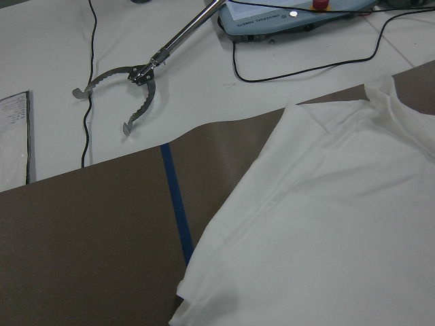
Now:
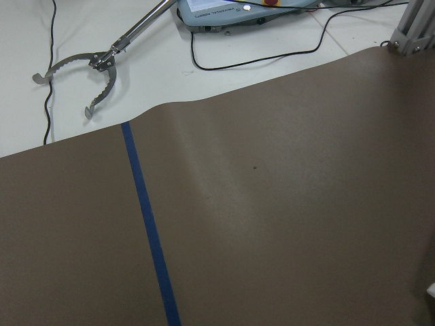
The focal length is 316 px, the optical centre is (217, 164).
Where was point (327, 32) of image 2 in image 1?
[383, 37]
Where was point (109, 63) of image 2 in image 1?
[148, 77]
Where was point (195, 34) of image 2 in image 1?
[237, 44]
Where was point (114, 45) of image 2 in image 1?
[153, 58]
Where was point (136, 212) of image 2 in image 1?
[176, 249]
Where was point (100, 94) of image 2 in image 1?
[138, 109]
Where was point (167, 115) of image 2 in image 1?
[210, 136]
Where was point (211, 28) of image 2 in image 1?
[254, 37]
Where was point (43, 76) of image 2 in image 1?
[82, 91]
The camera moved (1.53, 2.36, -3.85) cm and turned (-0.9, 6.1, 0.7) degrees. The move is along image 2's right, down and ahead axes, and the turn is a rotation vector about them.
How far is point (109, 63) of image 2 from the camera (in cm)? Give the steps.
Same point in image 1: (148, 77)
Lens distortion: small
Corrected for the turn = (148, 77) rotated by (0.9, -6.1, -0.7) degrees = (110, 70)
Parallax in y = 70 - 63 = 7 px, too small to triangulate
Depth ≈ 57.0 cm
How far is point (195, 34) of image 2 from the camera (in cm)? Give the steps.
Same point in image 1: (237, 44)
Lens distortion: small
Corrected for the turn = (237, 44) rotated by (0.9, -6.1, -0.7) degrees = (202, 38)
Parallax in x = 202 - 195 = 7 px, too small to triangulate
Depth ≈ 63.3 cm
